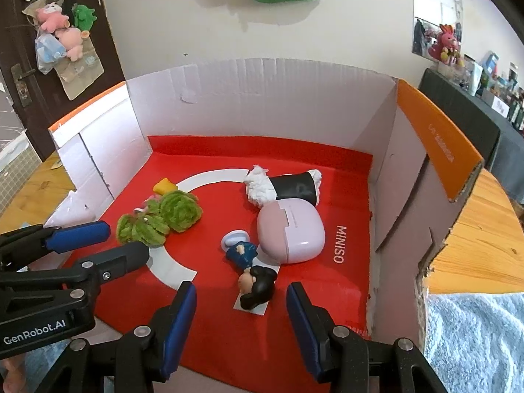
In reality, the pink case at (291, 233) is 4.4cm wide.
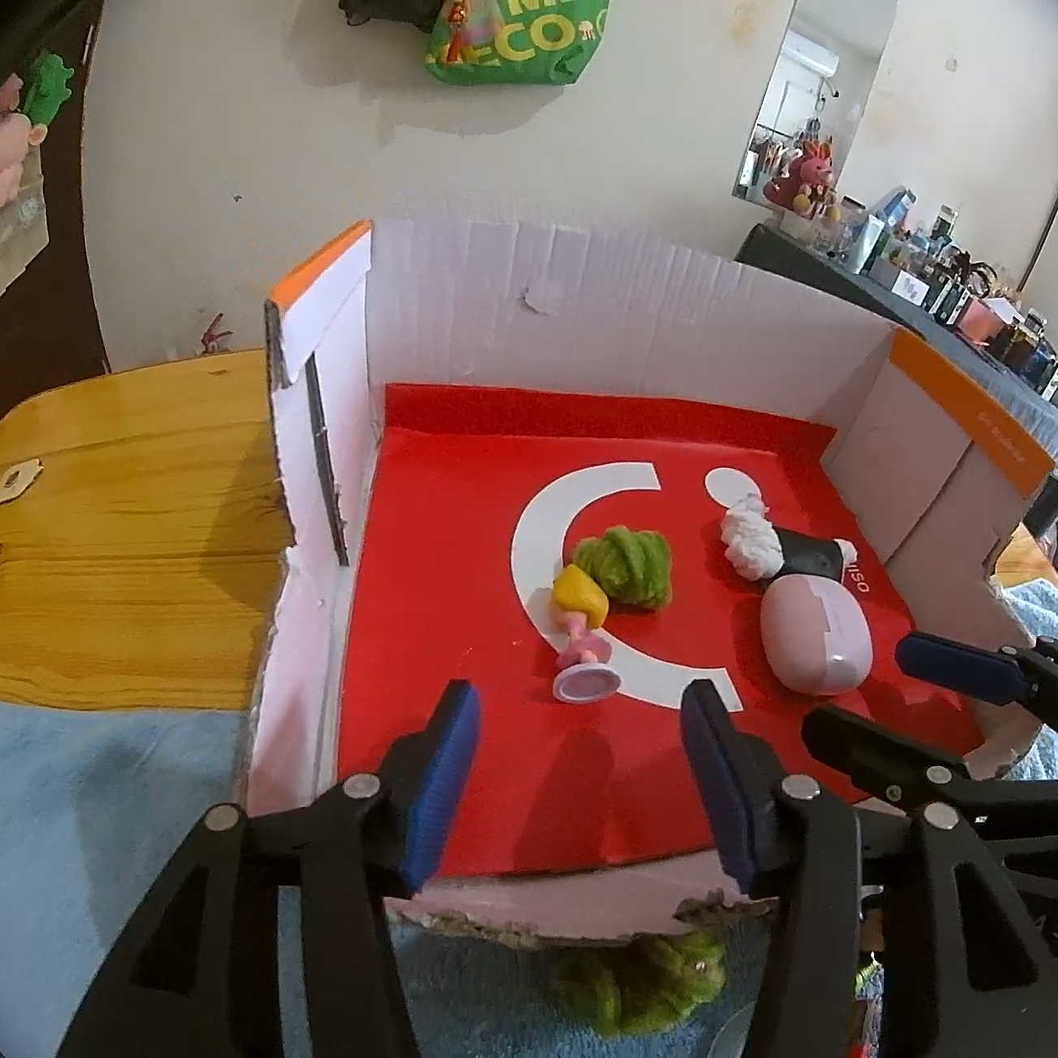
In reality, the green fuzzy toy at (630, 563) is 3.5cm wide.
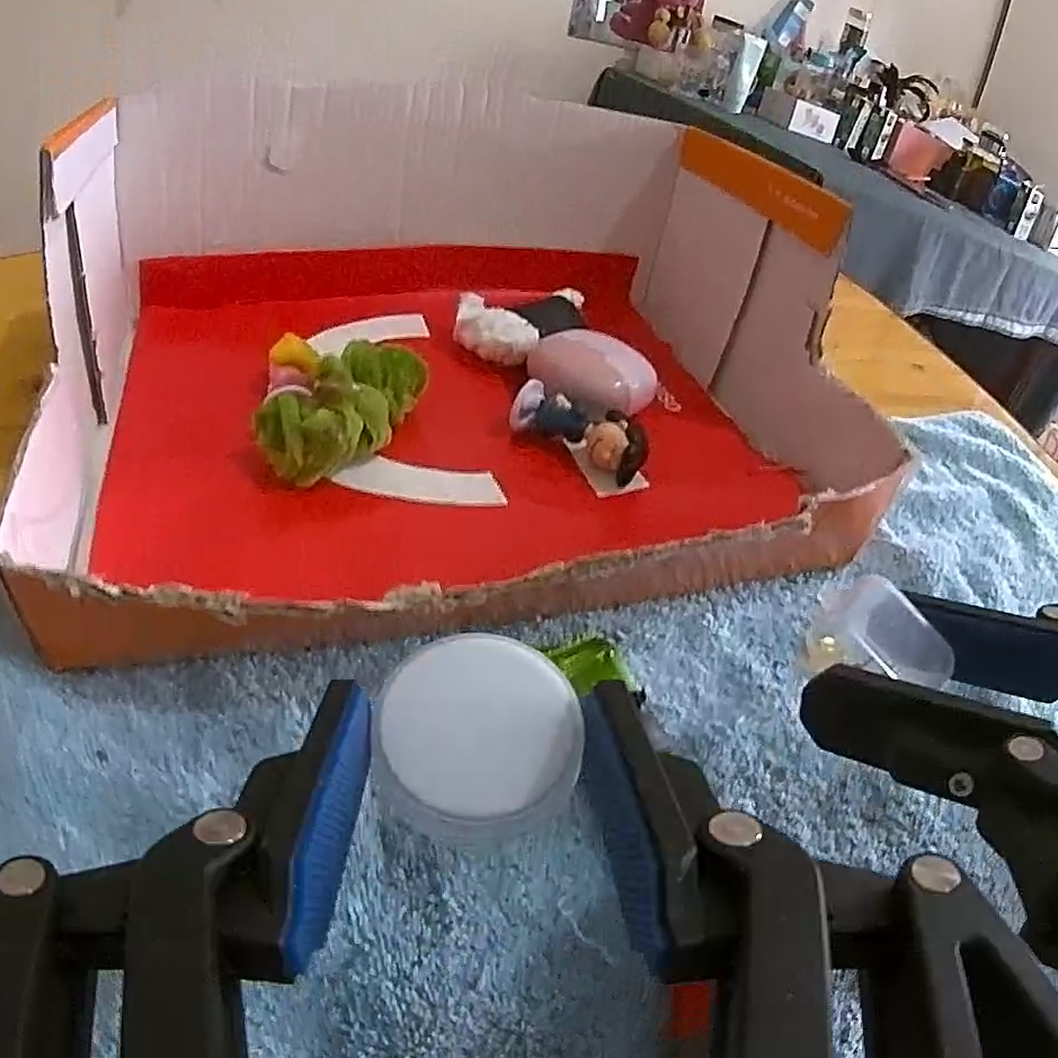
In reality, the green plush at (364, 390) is 3.4cm wide.
